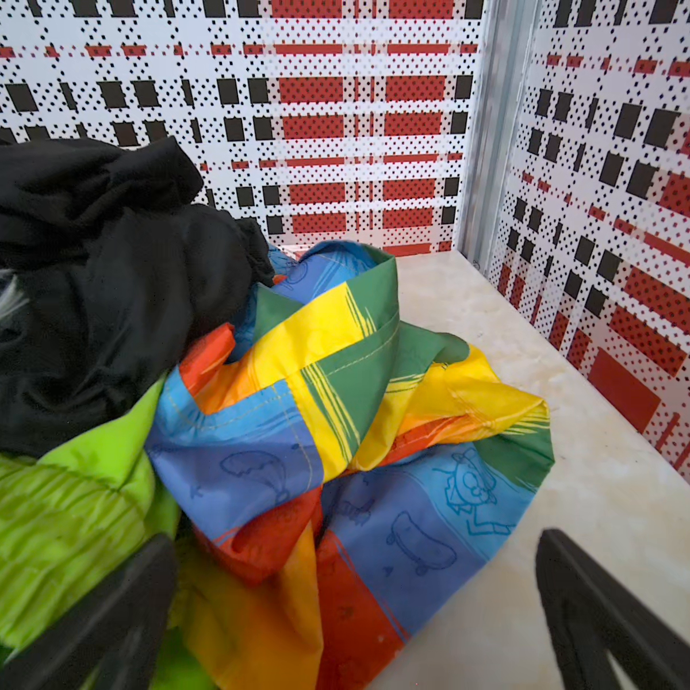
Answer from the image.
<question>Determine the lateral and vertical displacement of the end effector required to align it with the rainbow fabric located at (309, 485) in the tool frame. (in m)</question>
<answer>Left: 0.019m and down: 0.032m</answer>
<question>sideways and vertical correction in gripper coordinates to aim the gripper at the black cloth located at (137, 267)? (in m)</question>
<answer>Left: 0.085m and up: 0.042m</answer>
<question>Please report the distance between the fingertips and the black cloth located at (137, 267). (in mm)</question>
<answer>128mm</answer>
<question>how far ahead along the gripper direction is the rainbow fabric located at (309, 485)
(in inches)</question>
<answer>2.1in</answer>
